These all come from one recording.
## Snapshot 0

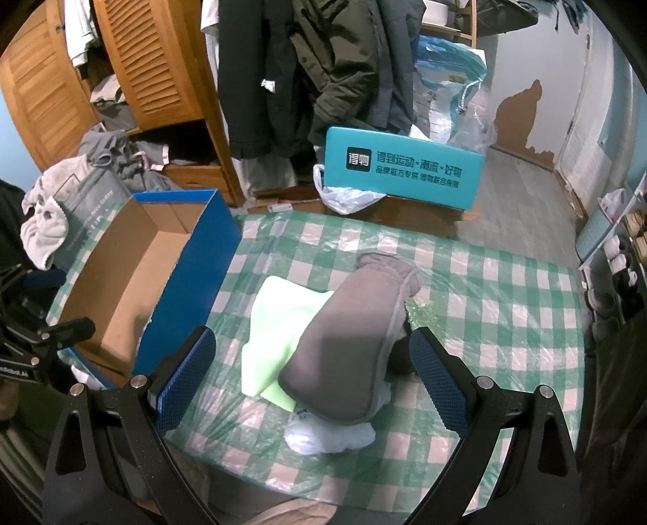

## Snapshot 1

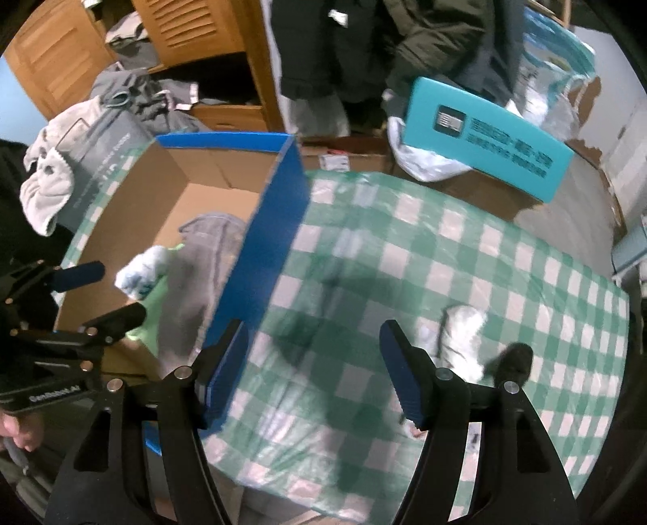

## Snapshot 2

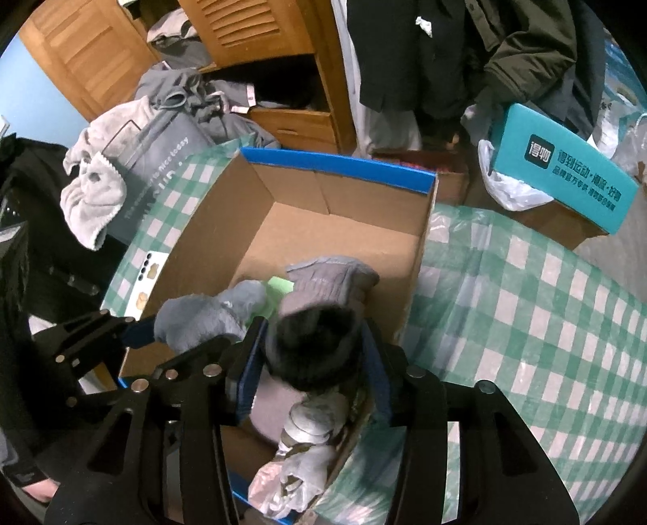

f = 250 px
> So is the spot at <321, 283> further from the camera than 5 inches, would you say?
yes
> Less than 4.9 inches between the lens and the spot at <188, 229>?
no
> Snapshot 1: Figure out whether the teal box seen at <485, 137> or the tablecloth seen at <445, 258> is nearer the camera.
the tablecloth
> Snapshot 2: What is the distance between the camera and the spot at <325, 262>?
9 inches
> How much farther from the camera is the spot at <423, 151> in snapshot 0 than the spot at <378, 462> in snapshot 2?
10 inches
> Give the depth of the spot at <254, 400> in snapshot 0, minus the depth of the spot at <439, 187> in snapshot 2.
-12 inches
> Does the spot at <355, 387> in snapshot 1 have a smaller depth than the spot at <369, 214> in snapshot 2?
yes
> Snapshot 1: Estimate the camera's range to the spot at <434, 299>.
10 inches
